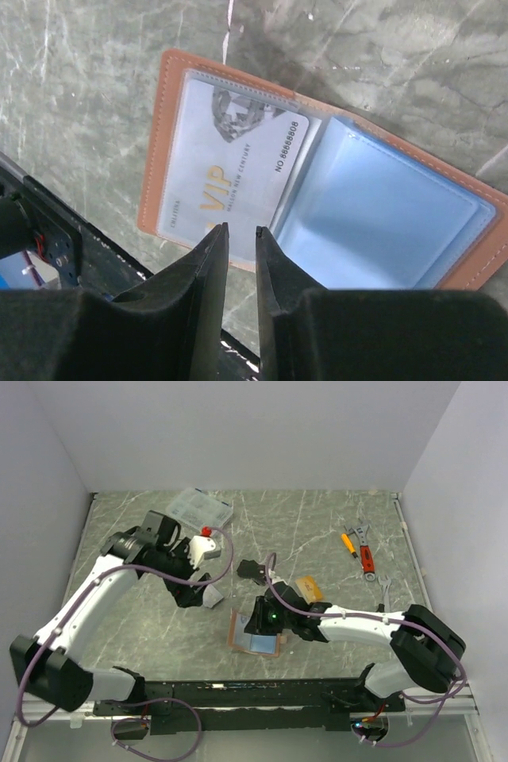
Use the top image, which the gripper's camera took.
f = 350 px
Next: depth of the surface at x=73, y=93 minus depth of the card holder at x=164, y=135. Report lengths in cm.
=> 10.7
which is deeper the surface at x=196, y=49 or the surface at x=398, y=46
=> surface at x=196, y=49
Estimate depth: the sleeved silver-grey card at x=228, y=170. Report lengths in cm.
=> 16.1
